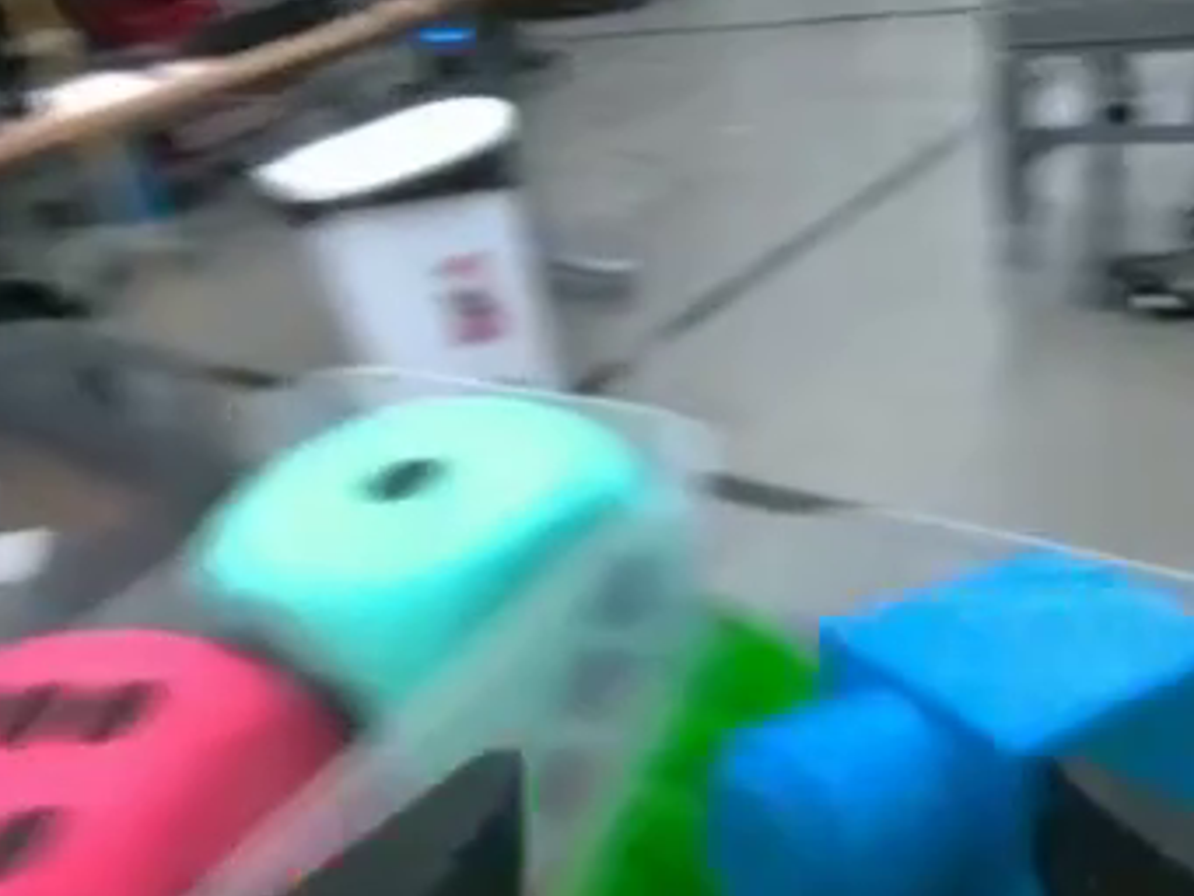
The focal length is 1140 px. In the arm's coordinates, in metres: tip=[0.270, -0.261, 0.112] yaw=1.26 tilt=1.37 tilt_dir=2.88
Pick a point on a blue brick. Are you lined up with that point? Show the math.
Blue brick: at (982, 750)
Where the gripper would land if lowered vertically: (796, 816)
Offset right in the image ~ 0.020 m
Offset up in the image ~ 0.007 m
Image right, in the arm's axes = (cos(yaw), sin(yaw)) = (cos(1.26), sin(1.26)) = (0.306, 0.952)
Image up, in the arm's axes = (-sin(yaw), cos(yaw)) = (-0.952, 0.306)
Move = offset right * image right + offset up * image up = 0.020 * (0.306, 0.952) + 0.007 * (-0.952, 0.306) = (-0.001, 0.021) m
New position = tip + move = (0.270, -0.261) + (-0.001, 0.021) = (0.269, -0.240) m
Distance to move = sqrt((-0.001)**2 + 0.021**2) = 0.021 m
Lined up (within 0.02 m)? 0.021 >= 0.02, so no
